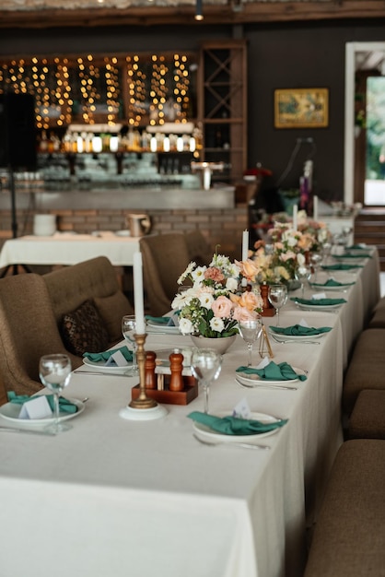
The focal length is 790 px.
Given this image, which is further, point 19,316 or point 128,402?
point 19,316

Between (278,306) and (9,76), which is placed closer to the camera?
(278,306)

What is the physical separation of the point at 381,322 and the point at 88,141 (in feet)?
22.0

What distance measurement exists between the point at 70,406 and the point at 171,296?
303 cm

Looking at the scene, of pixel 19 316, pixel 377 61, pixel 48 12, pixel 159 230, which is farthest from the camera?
pixel 377 61

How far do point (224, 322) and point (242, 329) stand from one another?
0.13 meters

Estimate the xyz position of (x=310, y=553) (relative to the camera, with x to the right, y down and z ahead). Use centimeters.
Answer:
(29, 64, 191)

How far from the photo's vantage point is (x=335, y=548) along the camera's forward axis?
1.89 meters

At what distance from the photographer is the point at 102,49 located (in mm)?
10523

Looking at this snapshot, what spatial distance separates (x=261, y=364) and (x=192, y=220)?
16.0ft

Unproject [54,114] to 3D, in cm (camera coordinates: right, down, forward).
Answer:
(-183, -231, 1051)

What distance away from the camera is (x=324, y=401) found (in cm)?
291

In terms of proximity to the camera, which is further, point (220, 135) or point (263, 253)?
point (220, 135)

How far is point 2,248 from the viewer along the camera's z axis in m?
7.44

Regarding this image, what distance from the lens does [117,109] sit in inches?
413

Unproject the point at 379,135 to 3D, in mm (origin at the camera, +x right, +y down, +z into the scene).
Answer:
(3585, -2933, 15094)

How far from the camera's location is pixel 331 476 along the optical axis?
7.89 feet

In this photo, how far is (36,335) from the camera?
10.4 feet

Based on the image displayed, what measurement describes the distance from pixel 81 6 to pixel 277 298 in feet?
25.1

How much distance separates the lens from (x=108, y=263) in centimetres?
425

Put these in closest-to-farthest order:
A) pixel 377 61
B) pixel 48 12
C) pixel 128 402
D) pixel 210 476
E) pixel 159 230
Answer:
pixel 210 476 < pixel 128 402 < pixel 159 230 < pixel 48 12 < pixel 377 61

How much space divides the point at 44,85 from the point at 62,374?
941cm

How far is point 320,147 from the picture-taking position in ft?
34.0
